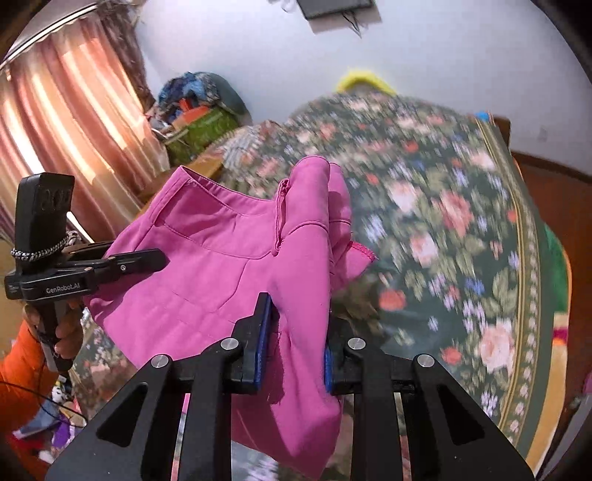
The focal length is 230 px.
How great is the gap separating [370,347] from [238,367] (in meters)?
0.047

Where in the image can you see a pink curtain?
(66, 111)

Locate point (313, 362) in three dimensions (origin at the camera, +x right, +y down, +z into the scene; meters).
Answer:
(0.009, 0.046, 0.082)

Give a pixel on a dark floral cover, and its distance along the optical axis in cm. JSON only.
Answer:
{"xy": [443, 222], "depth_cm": 22.0}

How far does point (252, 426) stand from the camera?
0.076 metres

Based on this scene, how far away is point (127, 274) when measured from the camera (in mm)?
152

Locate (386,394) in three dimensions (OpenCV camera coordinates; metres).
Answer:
(0.028, 0.042, 0.050)

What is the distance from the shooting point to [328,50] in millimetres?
954

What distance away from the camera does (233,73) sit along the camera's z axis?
127.2 cm

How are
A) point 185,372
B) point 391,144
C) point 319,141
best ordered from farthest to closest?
point 319,141 → point 391,144 → point 185,372

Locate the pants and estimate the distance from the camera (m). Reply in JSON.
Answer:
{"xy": [207, 266], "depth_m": 0.165}

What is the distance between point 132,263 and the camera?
0.153m

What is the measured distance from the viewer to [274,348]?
0.094 meters

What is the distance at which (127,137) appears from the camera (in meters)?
1.300

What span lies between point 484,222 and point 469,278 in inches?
2.97

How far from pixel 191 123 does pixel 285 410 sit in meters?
1.657

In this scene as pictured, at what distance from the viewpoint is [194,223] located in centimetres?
18.1

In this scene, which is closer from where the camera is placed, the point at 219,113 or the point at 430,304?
the point at 430,304

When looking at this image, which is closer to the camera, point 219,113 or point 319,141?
point 319,141

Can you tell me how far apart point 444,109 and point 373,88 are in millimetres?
919
